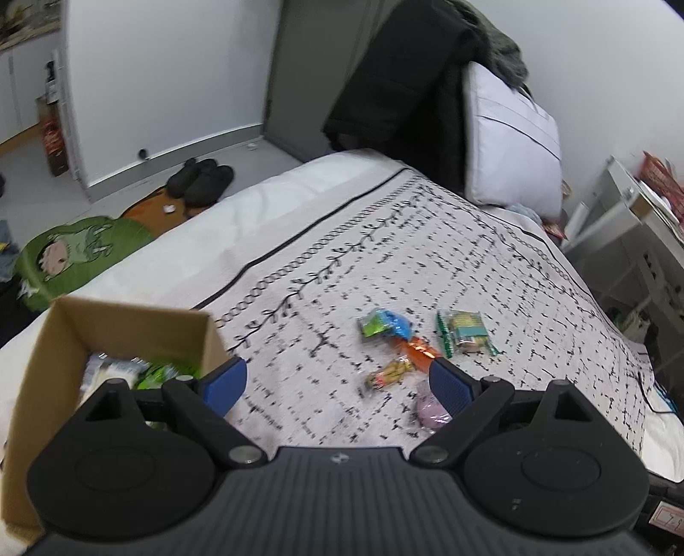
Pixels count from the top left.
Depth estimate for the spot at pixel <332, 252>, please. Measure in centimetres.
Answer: Approx. 38.8 centimetres.
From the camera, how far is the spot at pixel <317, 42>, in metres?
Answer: Approx. 0.998 metres.
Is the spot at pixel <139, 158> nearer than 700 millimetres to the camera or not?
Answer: No.
